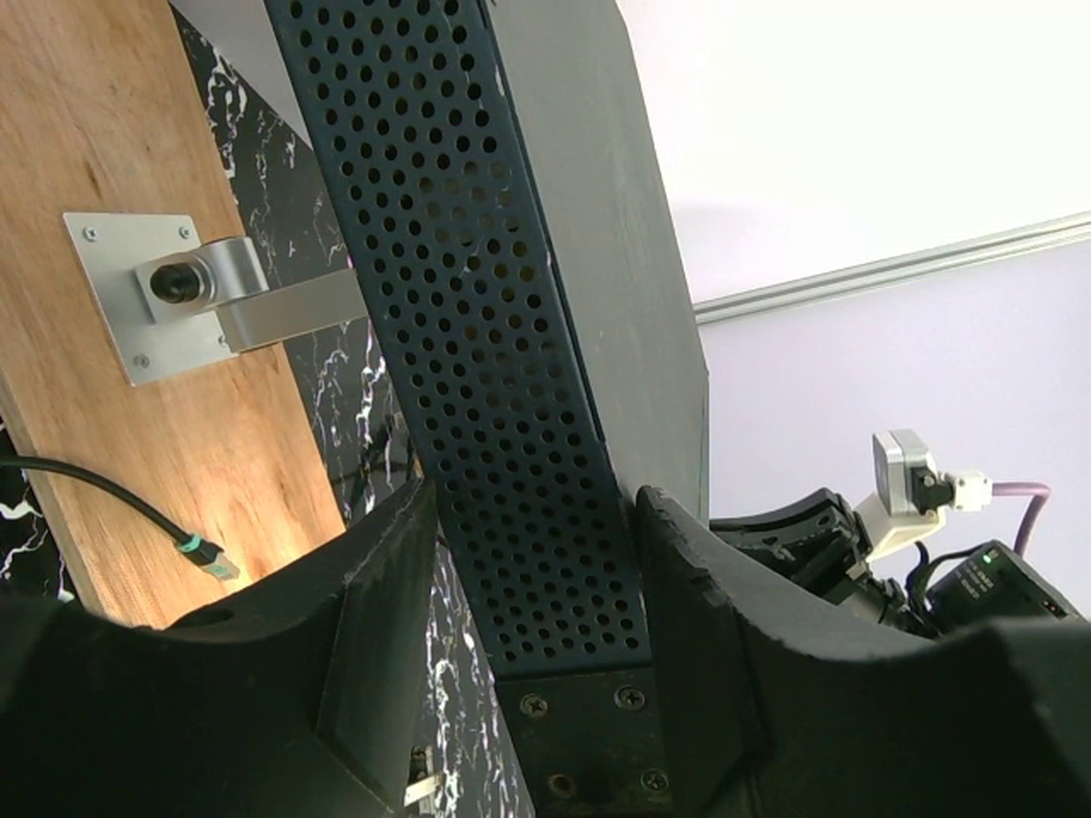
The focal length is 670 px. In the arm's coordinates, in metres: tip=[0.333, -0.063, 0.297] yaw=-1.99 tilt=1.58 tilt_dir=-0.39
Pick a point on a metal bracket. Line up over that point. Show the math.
Metal bracket: pixel (183, 302)
Where the gripper would land: (539, 501)
Offset right in the image ~ 0.041 m, ignoring height (the point only appears left of the landing spot because of the viewpoint)
Offset up in the image ~ 0.222 m
Image right, in the arm's axes = (cos(yaw), sin(yaw)) = (cos(-1.99), sin(-1.99)) = (-0.407, -0.913)
Image up, in the arm's axes = (-sin(yaw), cos(yaw)) = (0.913, -0.407)
Move = offset right * image right + offset up * image up = 0.041 * (-0.407, -0.913) + 0.222 * (0.913, -0.407) = (0.186, -0.128) m
Goal = tip + move = (0.333, -0.063) + (0.186, -0.128) = (0.519, -0.191) m
Distance to move = sqrt(0.186**2 + (-0.128)**2) = 0.226 m
Lined up before moving (within 0.02 m)? 0.226 >= 0.02, so no
